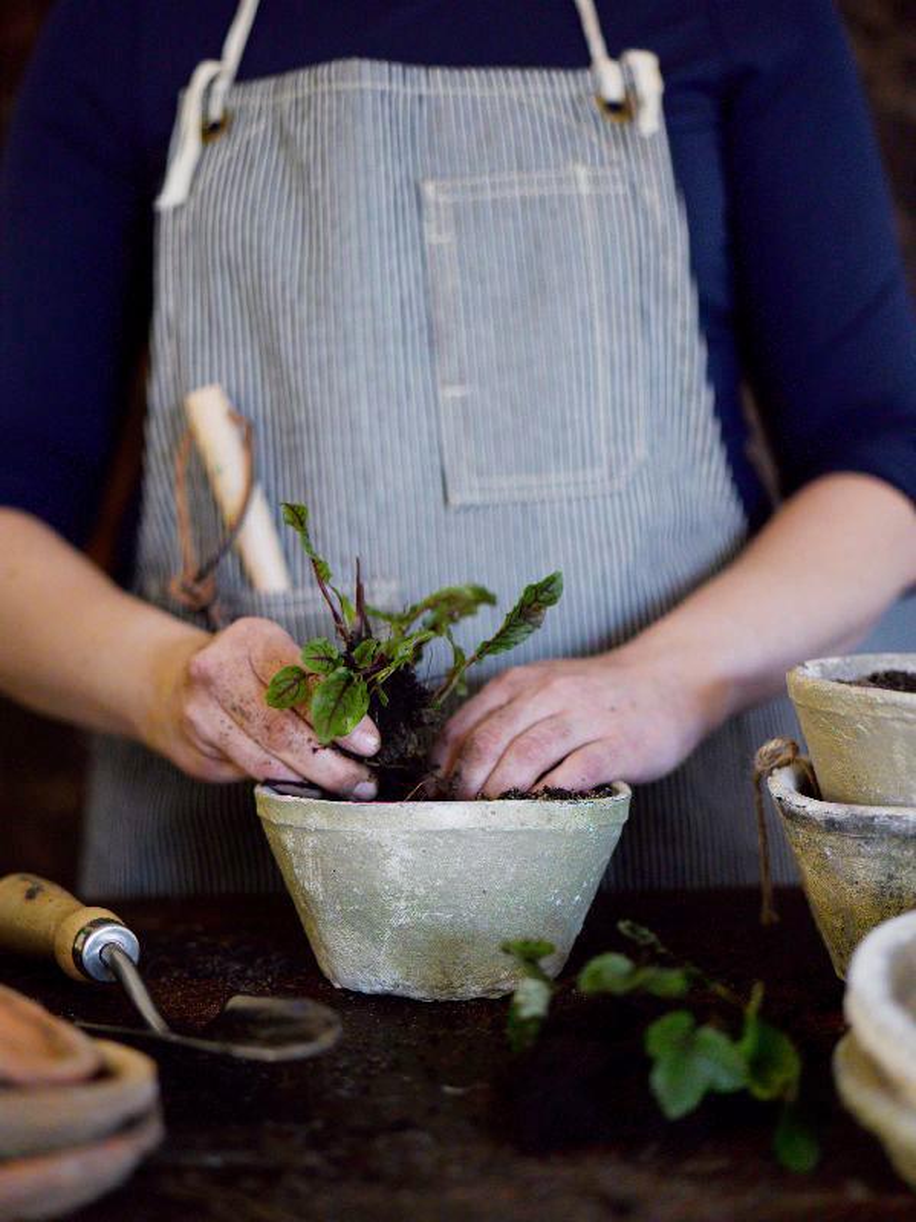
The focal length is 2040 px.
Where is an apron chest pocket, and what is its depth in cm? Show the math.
Pixel: (535, 334)
Edge pixels: (529, 175), (545, 499)
Size in pixels = √((545 - 529)² + (499 - 175)²) = 324 px
True size ≈ 18.2 cm
Distance from the camera = focal length · true size / size in pixels = 2040 · 18.2 / 324 = 114.6 cm
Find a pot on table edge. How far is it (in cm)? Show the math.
Pixel: (439, 886)
Edge pixels: (289, 892), (601, 874)
Size in pixels = √((601 - 289)² + (892 - 874)²) = 313 px
True size ≈ 13.2 cm
Distance from the camera = focal length · true size / size in pixels = 2040 · 13.2 / 313 = 86.0 cm
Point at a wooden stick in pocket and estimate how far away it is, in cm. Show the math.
Pixel: (233, 488)
Edge pixels: (199, 387), (276, 592)
Size in pixels = √((276 - 199)² + (592 - 387)²) = 219 px
True size ≈ 12.1 cm
Distance from the camera = focal length · true size / size in pixels = 2040 · 12.1 / 219 = 112.7 cm
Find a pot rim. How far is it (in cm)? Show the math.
Pixel: (444, 812)
Edge pixels: (257, 809), (627, 812)
Size in pixels = √((627 - 257)² + (812 - 809)²) = 370 px
True size ≈ 15.5 cm
Distance from the camera = focal length · true size / size in pixels = 2040 · 15.5 / 370 = 85.5 cm
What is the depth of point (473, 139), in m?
1.157
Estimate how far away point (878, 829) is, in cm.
82.0
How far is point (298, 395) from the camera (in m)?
1.142
